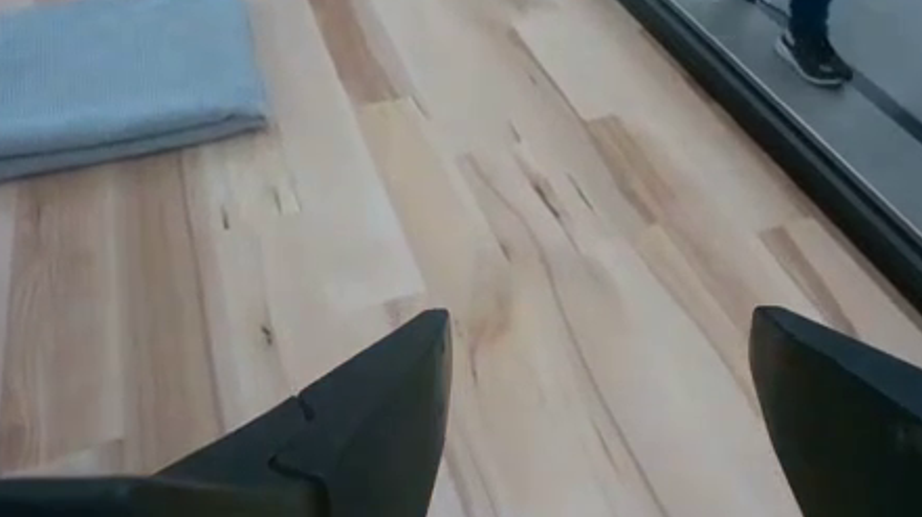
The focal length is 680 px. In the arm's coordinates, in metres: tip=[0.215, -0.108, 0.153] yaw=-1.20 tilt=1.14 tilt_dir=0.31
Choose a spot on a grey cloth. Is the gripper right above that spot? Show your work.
Grey cloth: at (107, 76)
Where the gripper would land: below the image
Gap right in the image: about -0.237 m
Gap up in the image: about 0.263 m
Image right, in the arm's axes = (cos(yaw), sin(yaw)) = (cos(-1.20), sin(-1.20)) = (0.362, -0.932)
Image up, in the arm's axes = (-sin(yaw), cos(yaw)) = (0.932, 0.362)
Move = gap right * image right + gap up * image up = -0.237 * (0.362, -0.932) + 0.263 * (0.932, 0.362) = (0.159, 0.316) m
Target = tip + move = (0.215, -0.108) + (0.159, 0.316) = (0.374, 0.208) m
Distance to move = sqrt(0.159^2 + 0.316^2) = 0.354 m
Lined up (within 0.02 m)? 0.354 >= 0.02, so no
